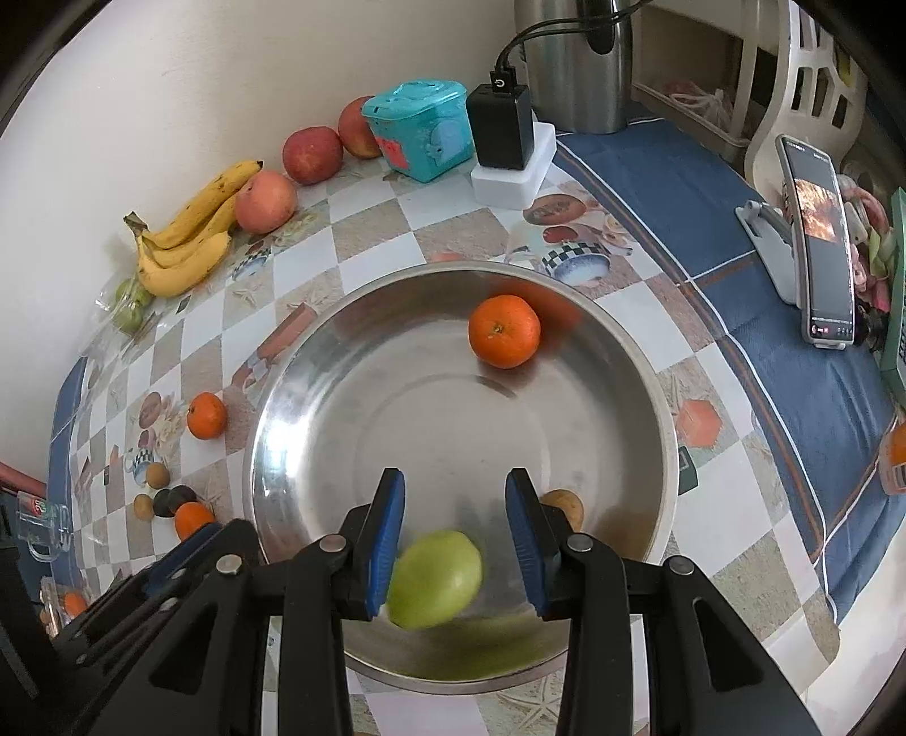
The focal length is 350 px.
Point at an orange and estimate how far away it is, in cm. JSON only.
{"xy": [504, 328], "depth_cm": 17.6}
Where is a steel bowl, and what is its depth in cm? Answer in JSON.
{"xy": [385, 384], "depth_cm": 21.6}
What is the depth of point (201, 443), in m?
0.237
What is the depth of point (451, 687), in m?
0.116
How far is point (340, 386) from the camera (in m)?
0.219
